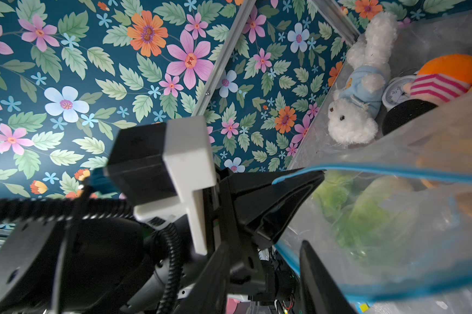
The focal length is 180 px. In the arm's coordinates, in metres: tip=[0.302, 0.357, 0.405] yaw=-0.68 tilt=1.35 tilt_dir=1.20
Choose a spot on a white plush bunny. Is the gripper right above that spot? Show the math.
White plush bunny: pixel (354, 107)
Going straight down, the gripper lands at: (471, 298)
Gap right in the picture ≈ 0.005 m, after correcting for the viewing angle (in raw pixels, the point is left of the landing spot)
Gap up in the picture ≈ 0.337 m
Picture right, in the arm's axes = (cos(yaw), sin(yaw)) = (cos(-0.68), sin(-0.68)) = (0.778, -0.629)
Picture up, in the arm's axes = (-sin(yaw), cos(yaw)) = (0.629, 0.778)
Move = gap right × picture right + gap up × picture up = 0.005 × (0.778, -0.629) + 0.337 × (0.629, 0.778) = (0.216, 0.259) m
New position = tip + move = (0.302, 0.357) + (0.216, 0.259) = (0.518, 0.616) m
Length of the move = √(0.216² + 0.259²) = 0.337 m
Lined up (within 0.02 m)? 0.337 ≥ 0.02, so no
